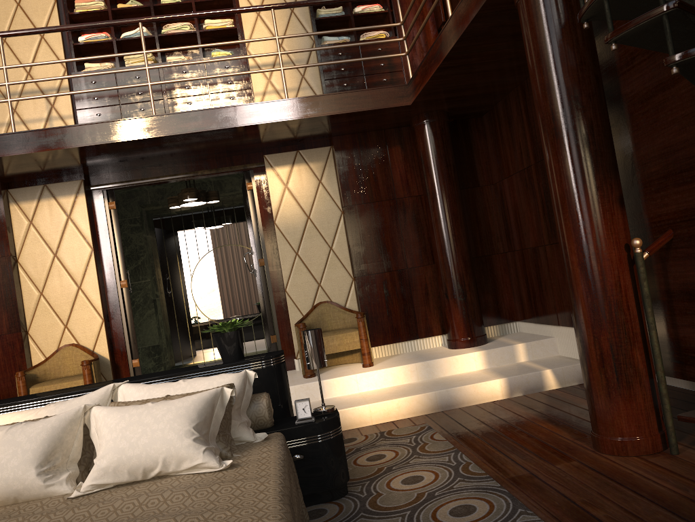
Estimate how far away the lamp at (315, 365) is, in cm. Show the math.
Edges: (311, 329), (325, 413)
Actual size ≈ 40.3 cm
Apparent size = √((325 - 311)² + (413 - 329)²) = 85 px
Focal length ≈ 600 px
Depth = focal length × actual size / apparent size = 600 × 40.3 / 85 = 284.5 cm
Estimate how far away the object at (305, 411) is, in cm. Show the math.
Edges: (301, 399), (305, 423)
Actual size ≈ 10.9 cm
Apparent size = √((305 - 301)² + (423 - 399)²) = 24 px
Depth = focal length × actual size / apparent size = 600 × 10.9 / 24 = 272.5 cm
